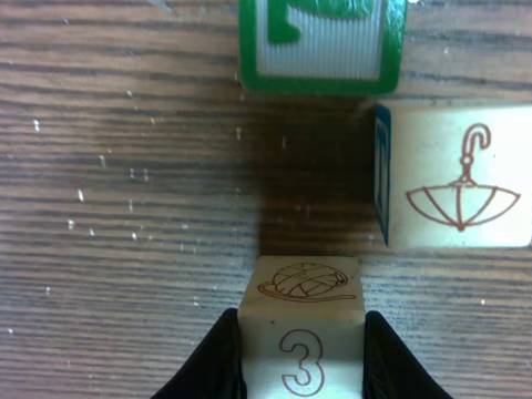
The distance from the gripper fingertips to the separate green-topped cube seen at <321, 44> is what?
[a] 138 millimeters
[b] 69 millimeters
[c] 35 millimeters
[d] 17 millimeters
b
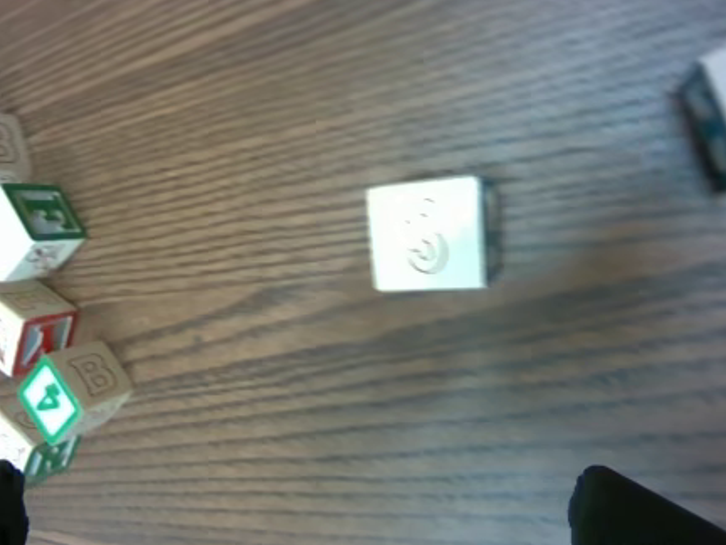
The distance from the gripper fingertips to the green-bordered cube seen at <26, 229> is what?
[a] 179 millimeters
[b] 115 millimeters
a
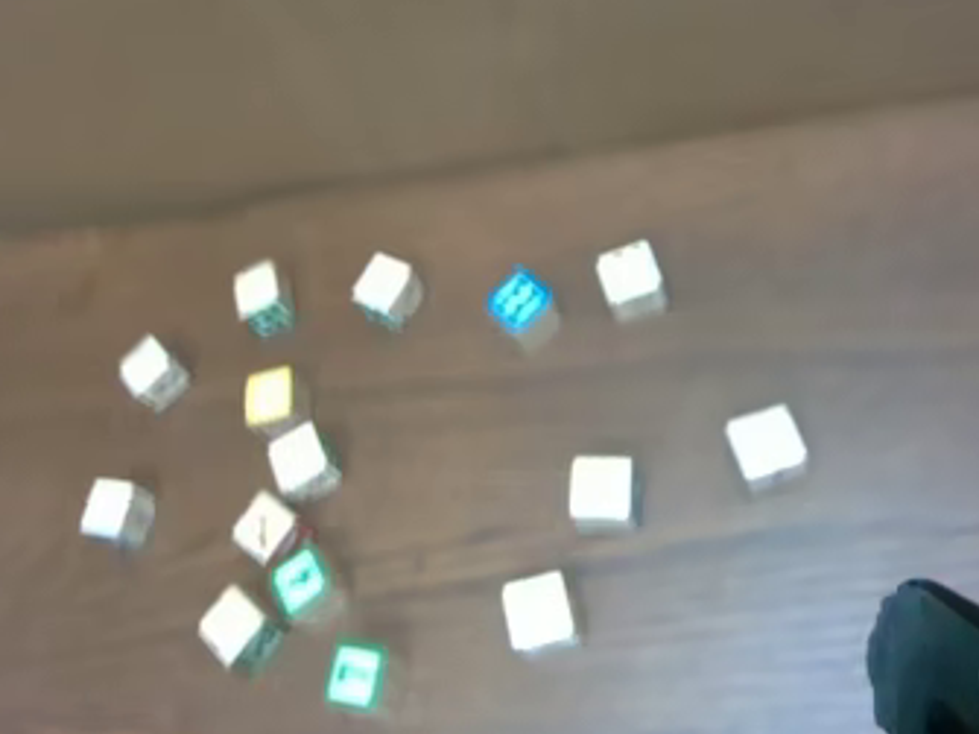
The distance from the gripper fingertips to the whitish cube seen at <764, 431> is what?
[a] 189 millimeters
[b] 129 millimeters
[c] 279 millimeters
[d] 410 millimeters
d
